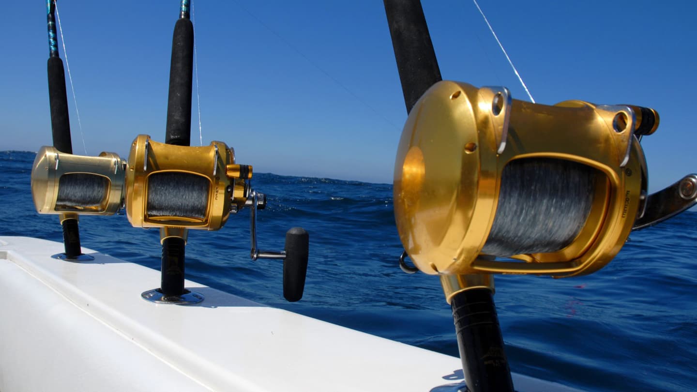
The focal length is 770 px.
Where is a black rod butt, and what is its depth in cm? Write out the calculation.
Position in the image: (480, 341)
Edge pixels: (468, 289), (492, 391)
Apparent size = √((492 - 468)² + (391 - 289)²) = 105 px
Actual size ≈ 6.7 cm
Distance from the camera = focal length × actual size / apparent size = 770 × 6.7 / 105 = 49.1 cm
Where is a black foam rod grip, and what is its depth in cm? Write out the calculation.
Position in the image: (180, 84)
Edge pixels: (177, 144), (184, 19)
Apparent size = √((184 - 177)² + (144 - 19)²) = 125 px
Actual size ≈ 15.4 cm
Distance from the camera = focal length × actual size / apparent size = 770 × 15.4 / 125 = 94.9 cm
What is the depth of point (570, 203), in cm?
46.9
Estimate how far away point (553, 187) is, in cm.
46.6
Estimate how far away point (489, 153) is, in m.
0.438
